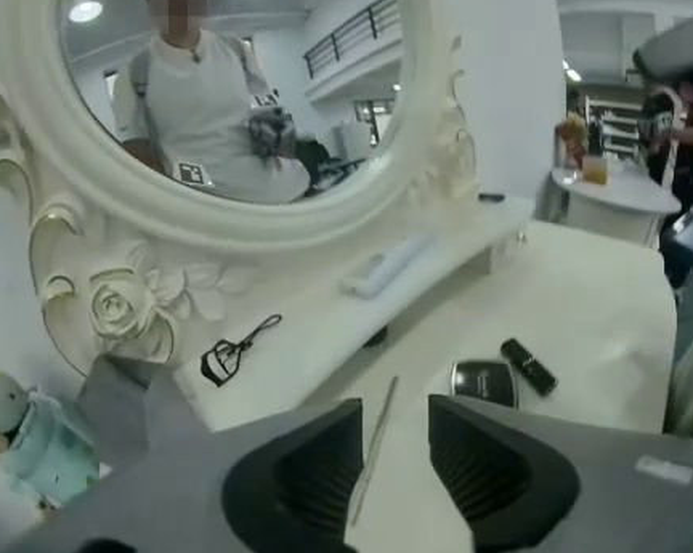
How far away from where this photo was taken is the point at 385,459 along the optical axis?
0.627ft

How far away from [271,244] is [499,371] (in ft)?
0.886

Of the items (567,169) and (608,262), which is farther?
(567,169)

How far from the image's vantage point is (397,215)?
0.354 m

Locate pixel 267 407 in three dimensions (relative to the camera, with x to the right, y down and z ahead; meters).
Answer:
(-0.064, 0.101, 0.175)

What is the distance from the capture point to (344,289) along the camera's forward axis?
275mm

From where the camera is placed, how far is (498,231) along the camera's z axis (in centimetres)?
31.1

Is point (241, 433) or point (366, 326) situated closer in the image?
point (241, 433)

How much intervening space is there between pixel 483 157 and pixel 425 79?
9.05 inches

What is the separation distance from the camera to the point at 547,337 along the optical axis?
0.768ft

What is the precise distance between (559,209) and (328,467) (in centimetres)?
138.2

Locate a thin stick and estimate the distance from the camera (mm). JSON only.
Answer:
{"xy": [377, 436], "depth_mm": 213}

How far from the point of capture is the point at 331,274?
0.305 metres

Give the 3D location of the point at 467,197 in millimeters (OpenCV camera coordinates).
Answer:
(237, -160, 433)

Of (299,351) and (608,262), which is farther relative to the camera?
(608,262)

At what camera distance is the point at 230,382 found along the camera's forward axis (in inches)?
8.05

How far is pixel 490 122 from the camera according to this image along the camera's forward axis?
1.398 feet

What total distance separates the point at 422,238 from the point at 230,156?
0.559 metres
